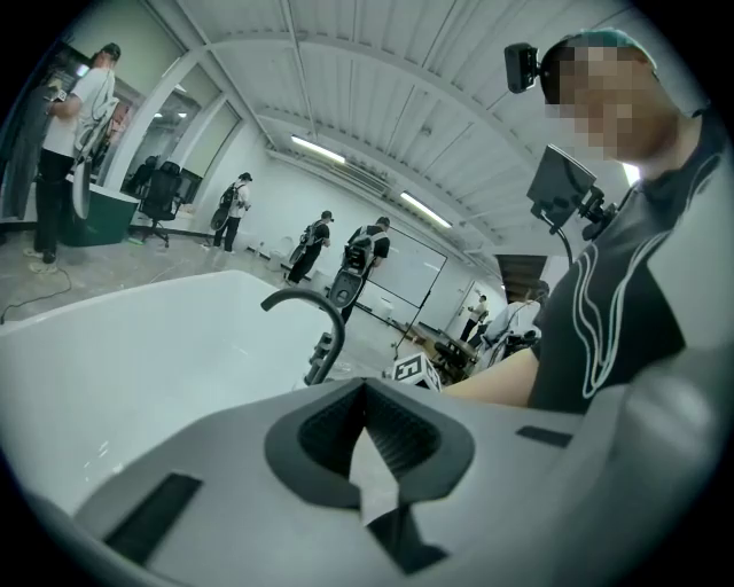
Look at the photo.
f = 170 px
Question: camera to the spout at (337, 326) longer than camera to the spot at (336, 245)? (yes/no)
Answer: No.

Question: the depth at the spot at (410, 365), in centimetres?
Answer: 26.6 cm, roughly.

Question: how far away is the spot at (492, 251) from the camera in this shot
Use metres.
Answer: That's 3.161 m.

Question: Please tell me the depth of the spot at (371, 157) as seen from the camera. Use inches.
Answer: Close to 95.3 in.

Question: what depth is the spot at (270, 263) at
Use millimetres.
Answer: I'd say 3369 mm.

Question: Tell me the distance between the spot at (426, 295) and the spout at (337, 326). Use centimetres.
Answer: Roughly 236.4 cm.

